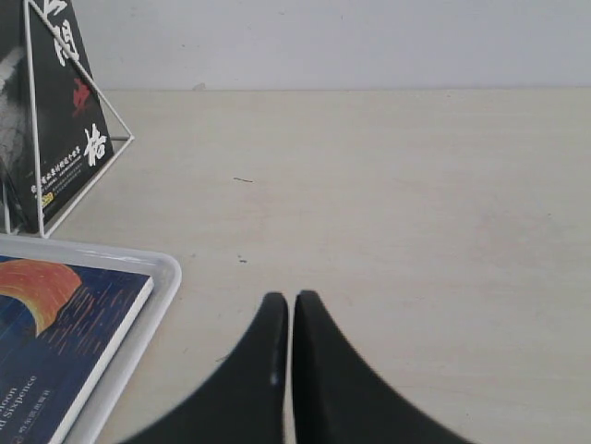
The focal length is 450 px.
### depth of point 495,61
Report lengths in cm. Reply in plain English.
About 58.0 centimeters from the camera.

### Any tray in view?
Yes.

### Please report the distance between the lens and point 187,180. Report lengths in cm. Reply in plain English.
Depth: 46.4 centimeters.

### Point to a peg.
I can't find the peg in this picture.

